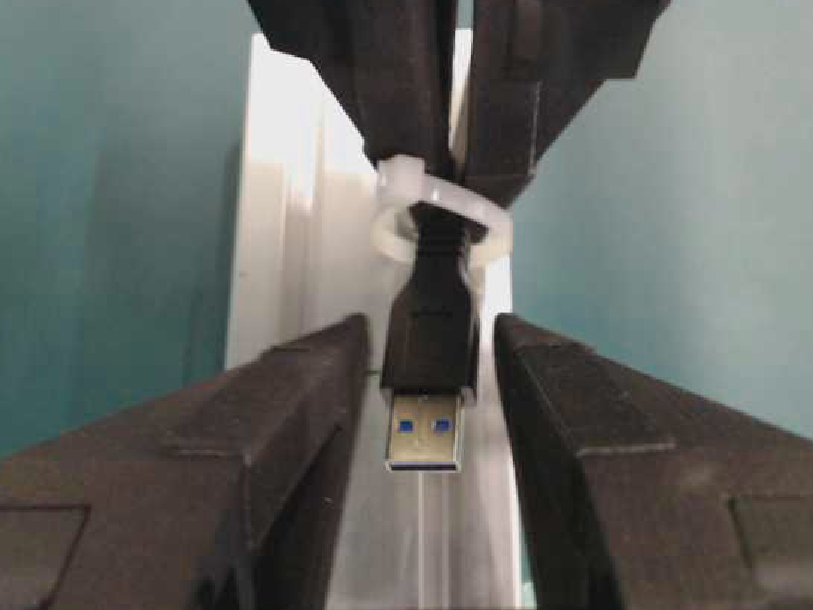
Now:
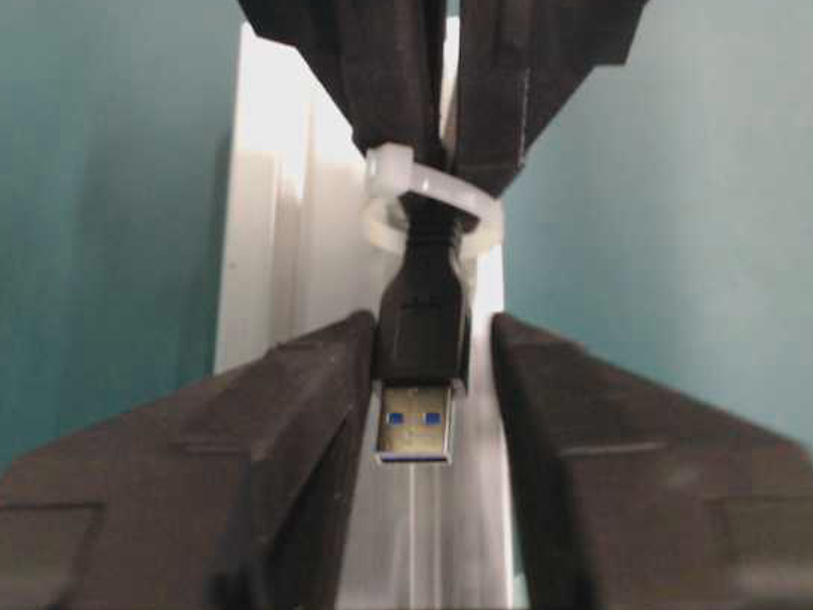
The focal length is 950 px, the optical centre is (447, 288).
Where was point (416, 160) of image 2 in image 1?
[427, 171]
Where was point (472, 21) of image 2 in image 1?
[485, 34]
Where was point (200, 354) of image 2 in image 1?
[210, 364]
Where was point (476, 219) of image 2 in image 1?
[485, 229]
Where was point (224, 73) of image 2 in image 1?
[232, 84]
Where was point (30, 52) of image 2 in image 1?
[38, 64]
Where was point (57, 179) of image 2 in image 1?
[65, 190]
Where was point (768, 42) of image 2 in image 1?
[772, 52]
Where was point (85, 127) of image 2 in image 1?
[93, 138]
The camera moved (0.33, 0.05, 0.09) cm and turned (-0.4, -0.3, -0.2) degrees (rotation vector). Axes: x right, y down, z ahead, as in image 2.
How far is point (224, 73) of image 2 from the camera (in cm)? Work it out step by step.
Same point in image 1: (232, 84)
Lens distortion: small
Corrected for the turn = (232, 84) rotated by (0.4, 0.3, 0.2) degrees = (238, 77)
Disparity in x = 238 - 224 = 14 px
Pixels from centre = 238 - 447 = -209 px
Depth = (focal length × move right - pixels from centre × move ahead) / disparity = (950 × 0.33 - (-209) × 0.09) / 14 = (313.5 - (-18.81)) / 14 = 332.31 / 14 = 23.7 cm
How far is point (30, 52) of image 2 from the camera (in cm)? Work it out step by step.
Same point in image 1: (38, 64)
Lens distortion: small
Corrected for the turn = (38, 64) rotated by (0.4, 0.3, 0.2) degrees = (44, 56)
Disparity in x = 44 - 30 = 14 px
Pixels from centre = 44 - 447 = -403 px
Depth = (focal length × move right - pixels from centre × move ahead) / disparity = (950 × 0.33 - (-403) × 0.09) / 14 = (313.5 - (-36.27)) / 14 = 349.77 / 14 = 25.0 cm
